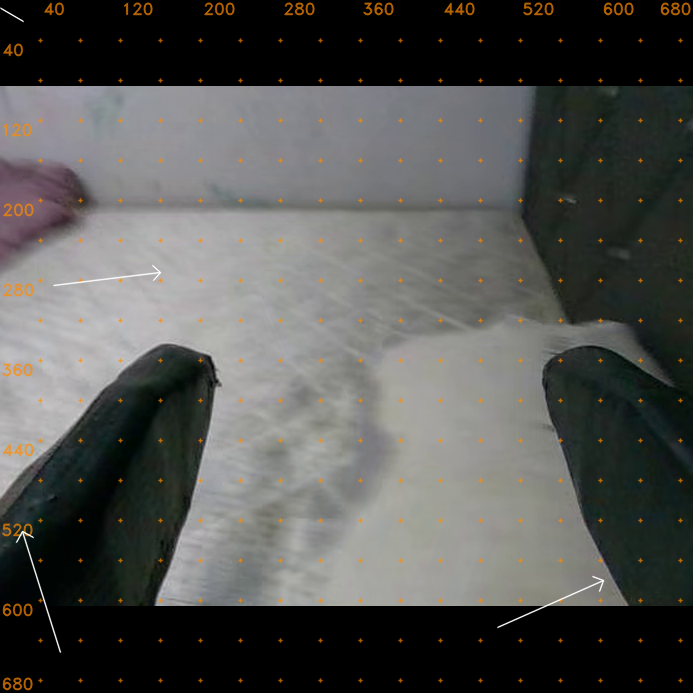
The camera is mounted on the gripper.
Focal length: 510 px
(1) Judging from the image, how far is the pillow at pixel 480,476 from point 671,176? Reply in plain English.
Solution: Around 38.4 centimetres, point to point.
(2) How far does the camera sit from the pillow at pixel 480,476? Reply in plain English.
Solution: Looks like 36.9 centimetres.
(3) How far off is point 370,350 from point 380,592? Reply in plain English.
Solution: Approximately 49.9 centimetres.
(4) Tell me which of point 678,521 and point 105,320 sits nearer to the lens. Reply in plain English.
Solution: Point 678,521 is nearer.
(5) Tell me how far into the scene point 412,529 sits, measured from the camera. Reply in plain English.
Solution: I'd estimate 35.3 centimetres.
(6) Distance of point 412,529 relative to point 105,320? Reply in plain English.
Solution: About 76.8 centimetres.
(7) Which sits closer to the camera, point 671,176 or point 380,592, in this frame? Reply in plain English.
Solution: That's point 380,592.
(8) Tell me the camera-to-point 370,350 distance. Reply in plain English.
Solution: Estimated at 80.1 centimetres.
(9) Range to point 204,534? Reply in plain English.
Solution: Looks like 53.3 centimetres.
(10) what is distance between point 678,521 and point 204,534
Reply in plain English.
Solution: ~53.3 centimetres
